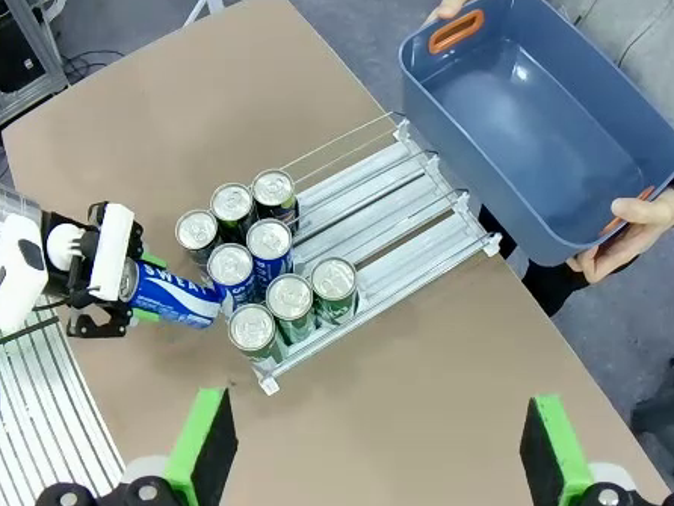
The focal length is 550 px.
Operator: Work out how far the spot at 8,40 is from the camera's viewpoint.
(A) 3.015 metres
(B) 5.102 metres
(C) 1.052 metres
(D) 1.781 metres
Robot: D
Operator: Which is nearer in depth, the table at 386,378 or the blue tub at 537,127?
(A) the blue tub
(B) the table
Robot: A
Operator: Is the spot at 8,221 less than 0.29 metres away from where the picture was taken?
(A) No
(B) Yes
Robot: A
